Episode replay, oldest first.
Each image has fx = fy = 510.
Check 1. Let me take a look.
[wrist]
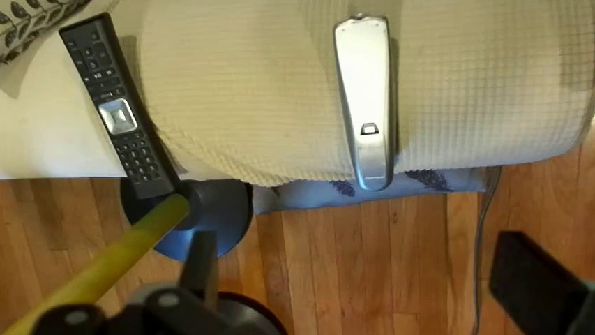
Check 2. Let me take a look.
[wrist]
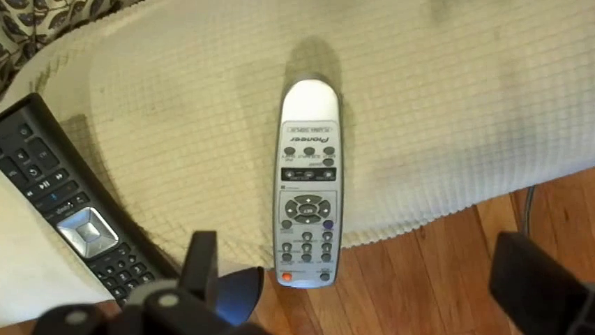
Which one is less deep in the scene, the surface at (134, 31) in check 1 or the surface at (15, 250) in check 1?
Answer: The closer one is the surface at (134, 31) in check 1.
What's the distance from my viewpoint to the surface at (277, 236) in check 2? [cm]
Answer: The depth is 35.5 cm.
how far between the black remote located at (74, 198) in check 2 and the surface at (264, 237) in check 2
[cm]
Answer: 13.5 cm or so.
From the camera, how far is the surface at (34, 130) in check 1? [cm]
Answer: Depth: 54.8 cm.
